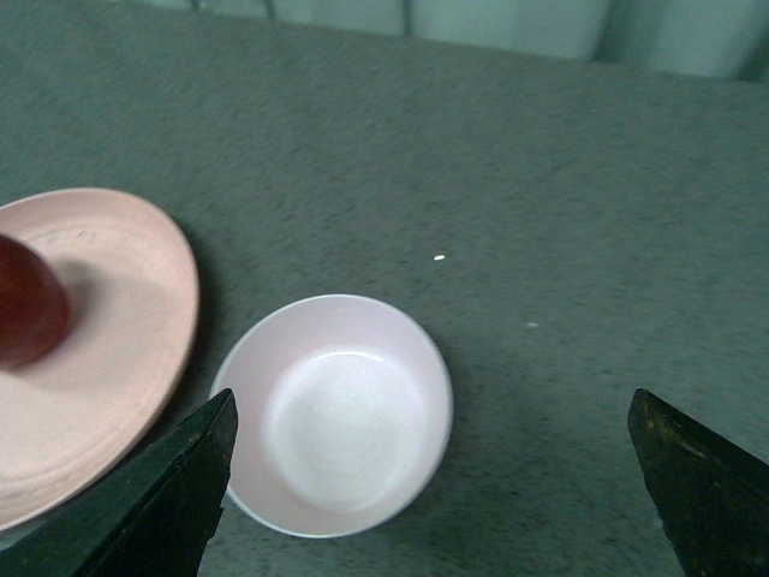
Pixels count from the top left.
Input: Camera view: the apple located at (28, 301) left or right of the gripper?
Output: Left
Input: Would a move to the left bring the gripper in line with the plate located at (107, 348)?
Output: Yep
Input: Is the bowl located at (339, 412) right of the gripper or left of it?
Output: Left
